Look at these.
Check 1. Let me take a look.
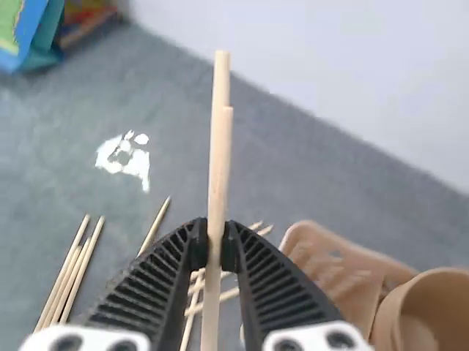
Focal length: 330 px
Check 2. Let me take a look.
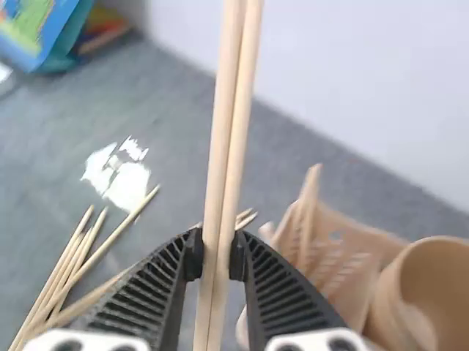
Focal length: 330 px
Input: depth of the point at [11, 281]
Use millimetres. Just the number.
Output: 330
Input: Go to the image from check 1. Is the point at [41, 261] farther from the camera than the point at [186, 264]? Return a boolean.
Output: True
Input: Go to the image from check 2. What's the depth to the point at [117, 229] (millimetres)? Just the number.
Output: 371
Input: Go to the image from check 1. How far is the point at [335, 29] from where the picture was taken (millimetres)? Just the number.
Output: 389
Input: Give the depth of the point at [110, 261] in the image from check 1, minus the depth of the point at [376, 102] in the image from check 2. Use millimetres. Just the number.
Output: -86
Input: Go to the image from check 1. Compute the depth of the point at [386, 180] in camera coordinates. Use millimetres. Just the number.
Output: 447
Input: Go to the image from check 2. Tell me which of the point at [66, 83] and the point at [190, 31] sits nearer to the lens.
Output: point at [66, 83]
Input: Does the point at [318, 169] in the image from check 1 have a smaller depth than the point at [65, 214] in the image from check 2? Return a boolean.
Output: False
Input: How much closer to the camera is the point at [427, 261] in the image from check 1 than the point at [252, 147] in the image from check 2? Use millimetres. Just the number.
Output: 70
